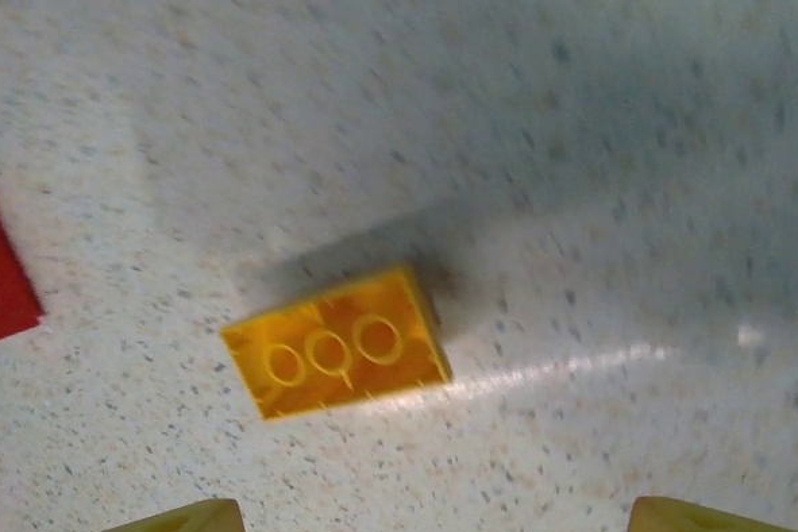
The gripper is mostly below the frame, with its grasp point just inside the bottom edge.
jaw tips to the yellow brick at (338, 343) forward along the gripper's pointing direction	2.4 in
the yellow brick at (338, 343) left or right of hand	left
